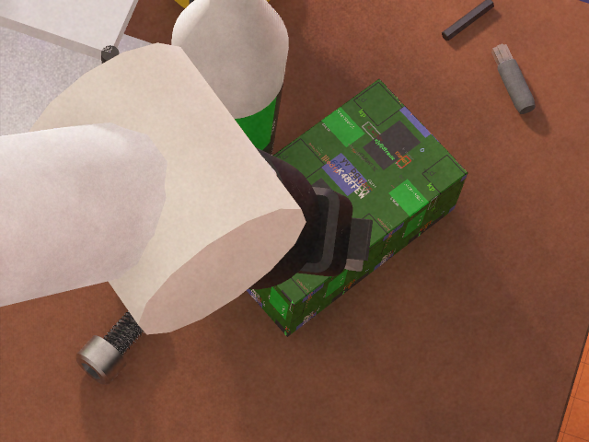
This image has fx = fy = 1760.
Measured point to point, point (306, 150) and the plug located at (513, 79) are 0.19 m apart.
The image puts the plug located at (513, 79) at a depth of 1.35 m.
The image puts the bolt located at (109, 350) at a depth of 1.21 m.
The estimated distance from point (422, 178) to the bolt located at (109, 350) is 0.25 m.
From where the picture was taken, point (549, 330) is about 1.28 m away.
